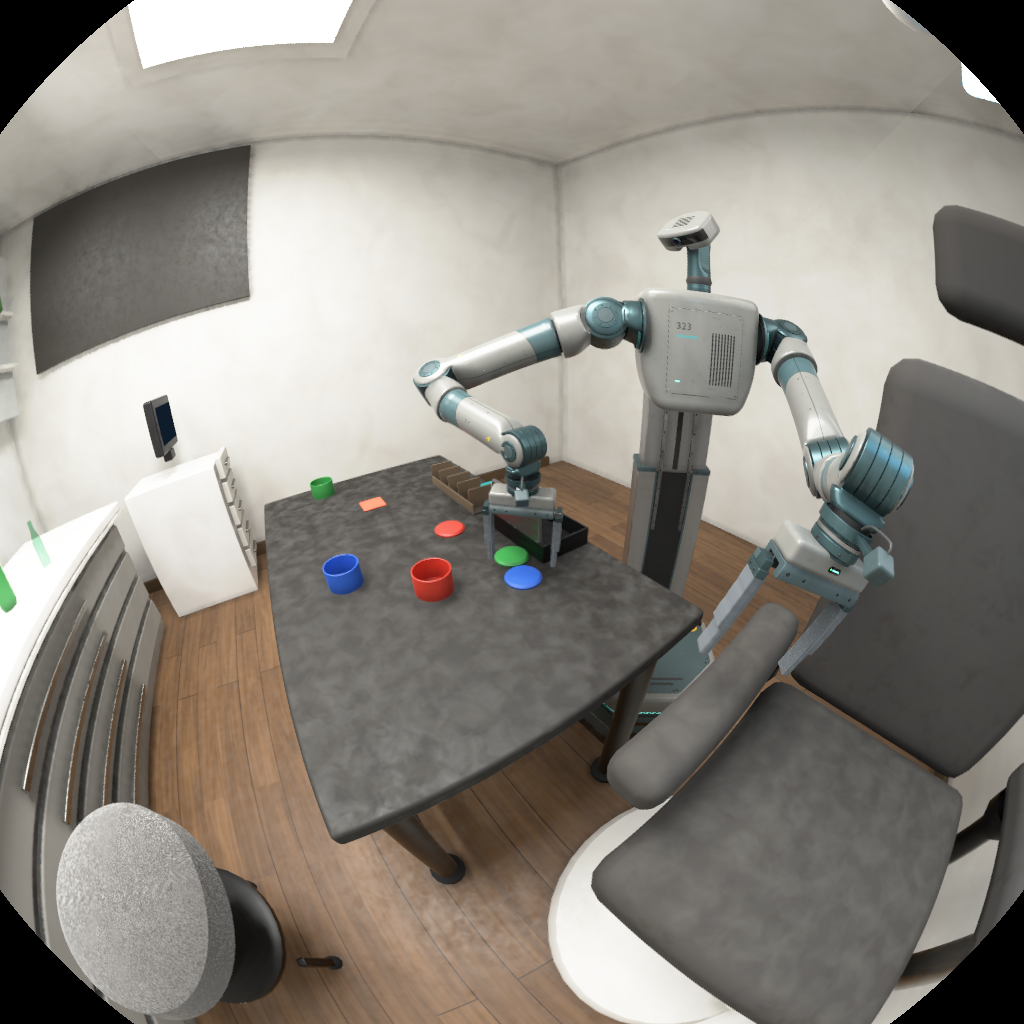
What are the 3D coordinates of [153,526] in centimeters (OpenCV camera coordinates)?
(-205.4, 8.3, 151.7)

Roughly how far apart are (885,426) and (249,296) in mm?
2942

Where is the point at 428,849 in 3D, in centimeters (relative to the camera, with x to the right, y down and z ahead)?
(-18.2, 73.4, 59.3)

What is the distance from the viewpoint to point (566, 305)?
10.284 feet

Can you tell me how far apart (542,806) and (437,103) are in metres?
3.62

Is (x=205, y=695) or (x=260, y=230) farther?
(x=260, y=230)

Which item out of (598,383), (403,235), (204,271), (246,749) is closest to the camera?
(246,749)

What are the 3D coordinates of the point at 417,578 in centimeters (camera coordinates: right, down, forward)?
(-21.5, 15.1, 84.5)

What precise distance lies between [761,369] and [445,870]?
2832 mm

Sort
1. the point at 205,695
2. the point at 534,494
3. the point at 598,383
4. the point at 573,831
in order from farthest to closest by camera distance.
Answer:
the point at 598,383 > the point at 205,695 > the point at 573,831 > the point at 534,494

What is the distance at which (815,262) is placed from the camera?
53.47 inches

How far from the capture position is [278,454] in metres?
2.31

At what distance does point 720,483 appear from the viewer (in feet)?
8.06

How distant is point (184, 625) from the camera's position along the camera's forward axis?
1.70m

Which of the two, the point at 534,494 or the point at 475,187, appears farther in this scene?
the point at 475,187

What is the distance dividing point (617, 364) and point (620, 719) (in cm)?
273.6

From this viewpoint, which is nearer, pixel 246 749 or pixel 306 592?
pixel 306 592

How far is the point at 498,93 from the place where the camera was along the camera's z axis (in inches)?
52.54

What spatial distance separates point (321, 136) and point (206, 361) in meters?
1.77

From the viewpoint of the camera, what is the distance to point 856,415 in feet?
4.91

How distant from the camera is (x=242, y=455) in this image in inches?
84.84

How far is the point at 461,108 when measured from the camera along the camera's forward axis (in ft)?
4.88

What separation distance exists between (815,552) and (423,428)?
288.2 centimetres
